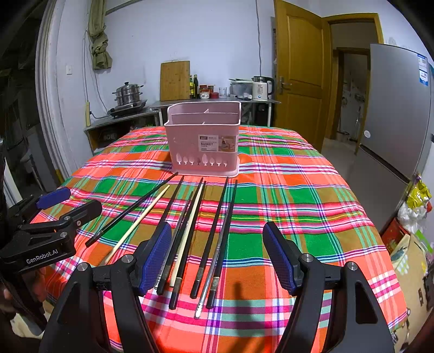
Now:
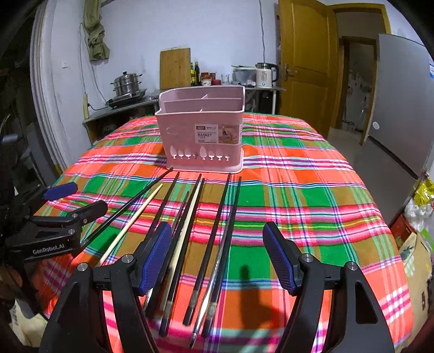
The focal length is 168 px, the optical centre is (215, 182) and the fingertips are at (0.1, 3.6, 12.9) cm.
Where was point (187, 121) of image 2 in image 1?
[191, 132]
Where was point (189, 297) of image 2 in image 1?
[195, 274]
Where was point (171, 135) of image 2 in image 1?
[178, 144]
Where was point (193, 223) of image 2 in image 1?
[197, 216]
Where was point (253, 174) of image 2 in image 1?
[248, 178]
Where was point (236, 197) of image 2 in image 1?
[233, 196]
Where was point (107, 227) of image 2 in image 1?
[119, 220]
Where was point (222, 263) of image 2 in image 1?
[222, 247]
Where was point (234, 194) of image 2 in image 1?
[231, 194]
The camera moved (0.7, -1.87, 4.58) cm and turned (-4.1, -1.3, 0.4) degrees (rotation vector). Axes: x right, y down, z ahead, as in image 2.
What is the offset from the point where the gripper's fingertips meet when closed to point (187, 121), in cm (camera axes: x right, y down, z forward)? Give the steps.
Same point in image 1: (191, 132)
Lens distortion: small
With the camera's turn undone = (191, 132) rotated by (4.1, 1.3, -0.4) degrees = (194, 119)
Shift in x = 194 − 187 = 7 px, too small to triangulate
Depth by eye ≈ 24.7 cm
Right of the camera ≈ -4.5 cm
Down from the camera ≈ -9.5 cm
From the fingertips = (right, down, depth) − fingertips = (-4.5, -9.5, 24.7) − (0.1, 3.6, 12.9) = (-4.6, -13.1, 11.8) cm
If I closed now, would that point be between the fingertips? no
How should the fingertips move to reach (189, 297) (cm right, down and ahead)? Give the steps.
Same point in image 1: (195, 274)
Lens distortion: too large to triangulate
Depth by eye ≈ 13.4 cm
Right of the camera ≈ -2.6 cm
Down from the camera ≈ 11.3 cm
From the fingertips = (right, down, depth) − fingertips = (-2.6, 11.3, 13.4) − (0.1, 3.6, 12.9) = (-2.7, 7.7, 0.5) cm
If I closed now, would that point be between the fingertips? no
